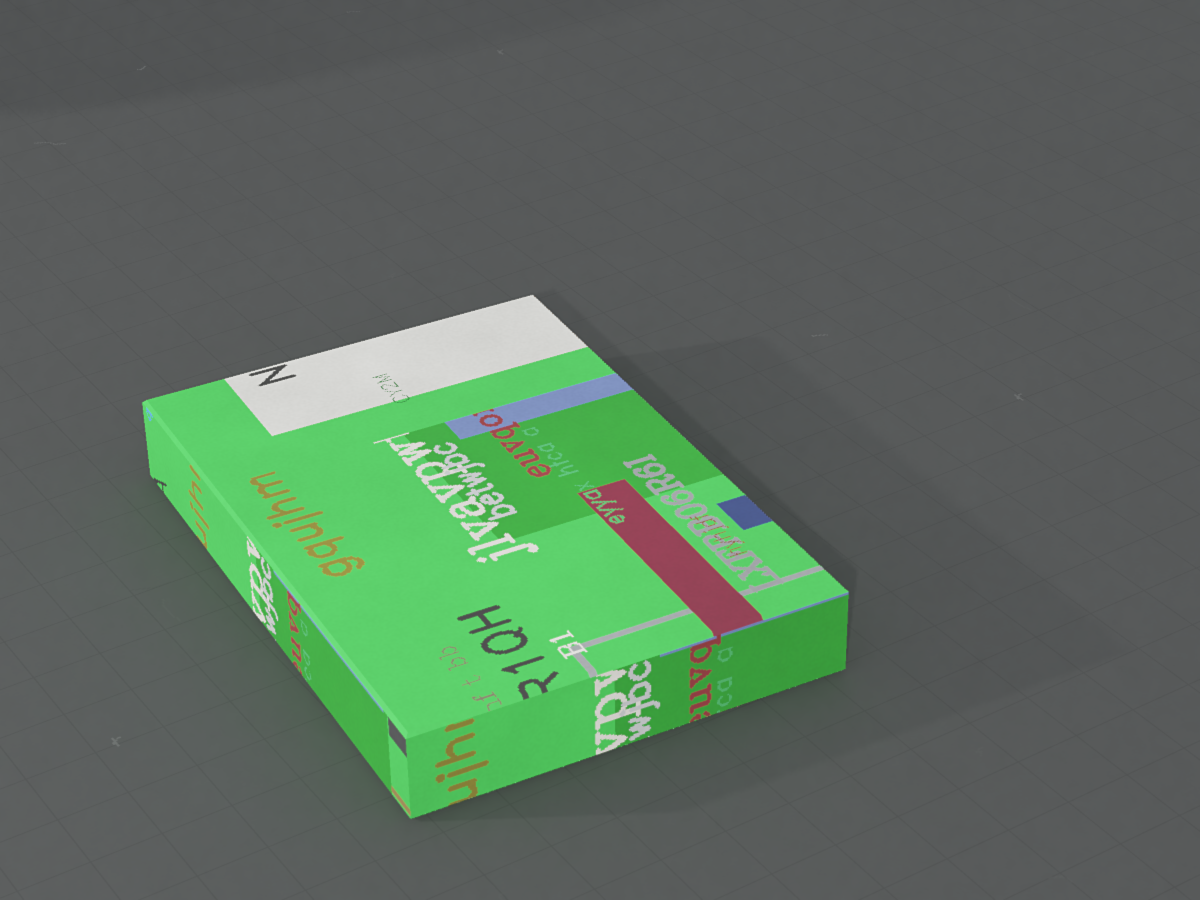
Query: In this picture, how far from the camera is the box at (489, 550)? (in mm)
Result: 601
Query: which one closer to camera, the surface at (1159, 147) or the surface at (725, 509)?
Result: surface at (725, 509)
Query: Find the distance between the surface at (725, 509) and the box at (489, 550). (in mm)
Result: 51
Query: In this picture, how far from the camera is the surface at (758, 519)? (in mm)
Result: 609
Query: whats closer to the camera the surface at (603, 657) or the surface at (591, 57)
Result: surface at (603, 657)
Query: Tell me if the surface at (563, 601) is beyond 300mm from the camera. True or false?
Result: True
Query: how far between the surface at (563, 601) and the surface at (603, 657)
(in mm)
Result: 20
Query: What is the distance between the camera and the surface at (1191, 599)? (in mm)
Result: 619
